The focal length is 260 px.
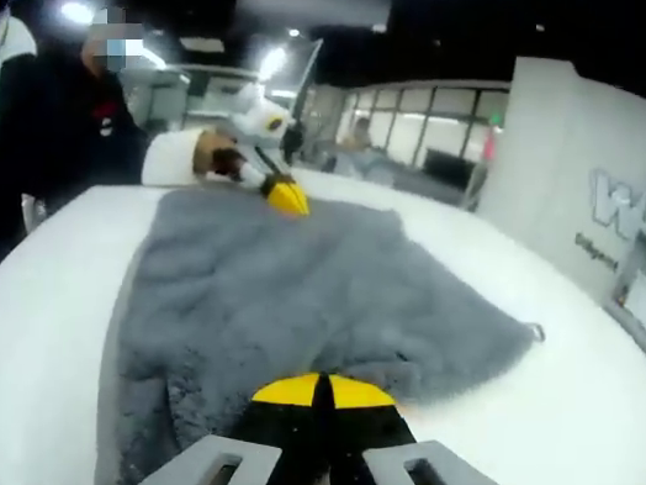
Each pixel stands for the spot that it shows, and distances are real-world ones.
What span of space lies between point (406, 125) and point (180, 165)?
5.055m

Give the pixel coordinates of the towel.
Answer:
(275, 294)

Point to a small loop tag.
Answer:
(536, 332)

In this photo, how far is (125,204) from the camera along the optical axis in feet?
0.857

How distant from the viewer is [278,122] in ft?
1.166

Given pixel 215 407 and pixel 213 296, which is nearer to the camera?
pixel 215 407

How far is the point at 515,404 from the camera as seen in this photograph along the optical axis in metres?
0.122

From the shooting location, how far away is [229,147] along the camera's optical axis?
1.153 feet

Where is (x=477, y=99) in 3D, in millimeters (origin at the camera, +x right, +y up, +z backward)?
(2353, 2208, -3050)

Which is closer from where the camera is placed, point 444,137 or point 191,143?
point 191,143

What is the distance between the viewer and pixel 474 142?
321.9 cm

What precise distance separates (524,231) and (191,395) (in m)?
2.770

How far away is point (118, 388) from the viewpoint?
0.257 ft

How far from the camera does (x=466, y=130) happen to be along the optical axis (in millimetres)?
3333

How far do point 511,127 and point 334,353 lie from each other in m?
2.985

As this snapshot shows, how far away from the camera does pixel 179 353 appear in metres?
0.104

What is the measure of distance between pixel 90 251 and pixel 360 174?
2550 mm

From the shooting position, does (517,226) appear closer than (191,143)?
No

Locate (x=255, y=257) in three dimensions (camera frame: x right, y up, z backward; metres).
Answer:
(-0.051, -0.011, -0.193)
